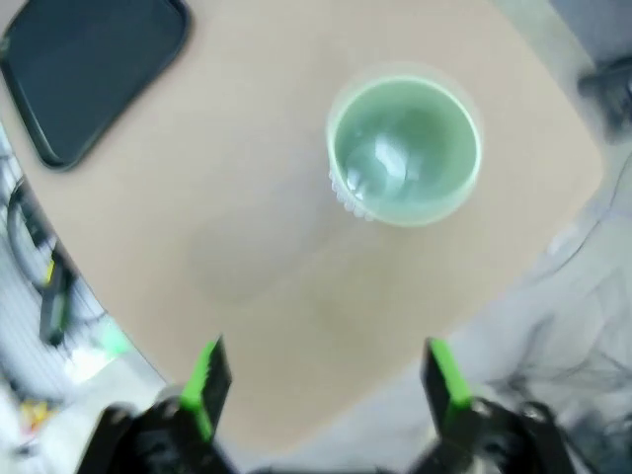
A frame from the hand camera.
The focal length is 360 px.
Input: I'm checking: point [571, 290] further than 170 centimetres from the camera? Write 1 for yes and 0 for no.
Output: 0
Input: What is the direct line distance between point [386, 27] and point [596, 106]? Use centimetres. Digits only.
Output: 144.9
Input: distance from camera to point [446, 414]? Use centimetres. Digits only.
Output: 9.3
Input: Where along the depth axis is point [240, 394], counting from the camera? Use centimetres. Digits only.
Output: 38.6
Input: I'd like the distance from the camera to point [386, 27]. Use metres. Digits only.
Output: 0.325
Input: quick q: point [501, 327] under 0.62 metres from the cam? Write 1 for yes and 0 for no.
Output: 0
